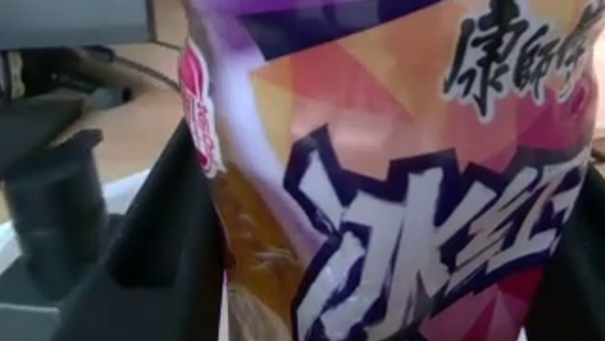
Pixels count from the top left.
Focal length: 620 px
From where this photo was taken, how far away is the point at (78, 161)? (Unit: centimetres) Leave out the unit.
20.2

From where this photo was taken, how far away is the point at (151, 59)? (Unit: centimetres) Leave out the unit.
61.2

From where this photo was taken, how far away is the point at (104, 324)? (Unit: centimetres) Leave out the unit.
7.5

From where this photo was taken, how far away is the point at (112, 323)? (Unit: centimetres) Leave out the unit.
7.6

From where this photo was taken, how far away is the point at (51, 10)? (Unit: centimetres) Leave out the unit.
48.3

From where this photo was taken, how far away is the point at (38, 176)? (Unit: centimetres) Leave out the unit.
19.4

